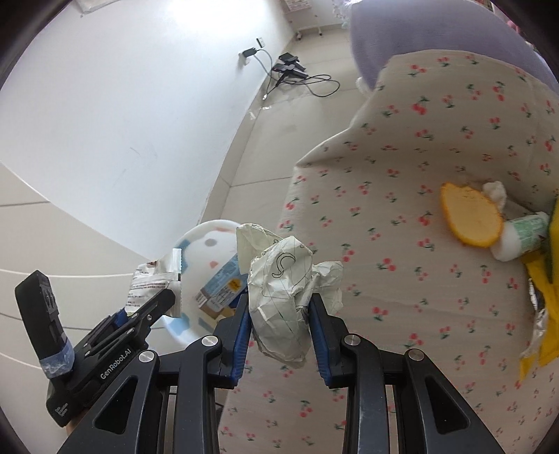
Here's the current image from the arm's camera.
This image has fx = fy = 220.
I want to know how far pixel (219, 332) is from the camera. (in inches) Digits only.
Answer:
3.4
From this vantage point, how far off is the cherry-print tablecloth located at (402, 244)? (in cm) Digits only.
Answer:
18.5
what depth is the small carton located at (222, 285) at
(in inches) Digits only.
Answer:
13.5
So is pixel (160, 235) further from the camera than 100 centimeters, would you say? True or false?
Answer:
False.
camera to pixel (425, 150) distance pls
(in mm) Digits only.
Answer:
167
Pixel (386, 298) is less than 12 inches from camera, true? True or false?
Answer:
True.
